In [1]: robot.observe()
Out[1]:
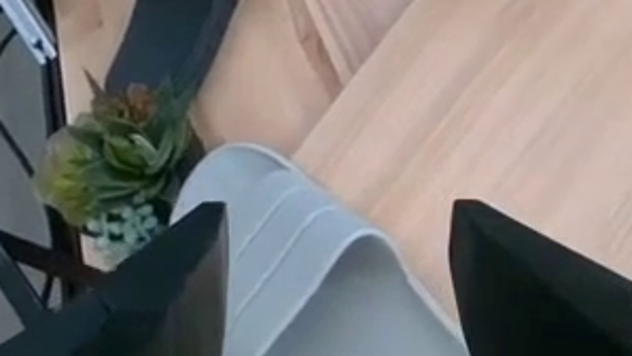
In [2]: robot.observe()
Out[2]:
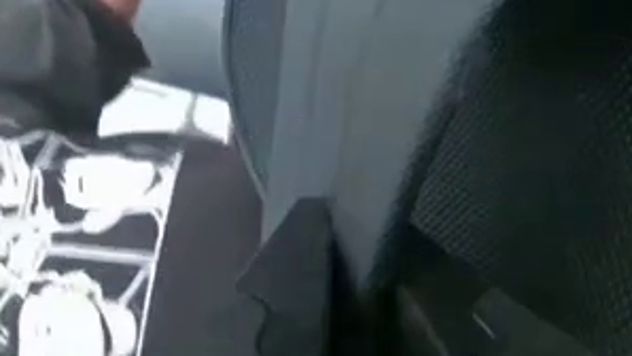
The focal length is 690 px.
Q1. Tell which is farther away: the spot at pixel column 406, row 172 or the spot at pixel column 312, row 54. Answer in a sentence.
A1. I think the spot at pixel column 312, row 54.

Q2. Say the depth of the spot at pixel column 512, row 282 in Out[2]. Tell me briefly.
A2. Looks like 0.132 m.

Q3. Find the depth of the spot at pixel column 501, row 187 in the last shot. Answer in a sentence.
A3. That's 0.130 m.

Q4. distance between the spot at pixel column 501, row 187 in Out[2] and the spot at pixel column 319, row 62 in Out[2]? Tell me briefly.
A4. Looks like 0.044 m.

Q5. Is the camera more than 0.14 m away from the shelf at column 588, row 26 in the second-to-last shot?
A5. yes

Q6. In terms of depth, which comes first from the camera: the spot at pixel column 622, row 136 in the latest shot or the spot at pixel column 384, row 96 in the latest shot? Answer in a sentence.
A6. It's the spot at pixel column 384, row 96 in the latest shot.

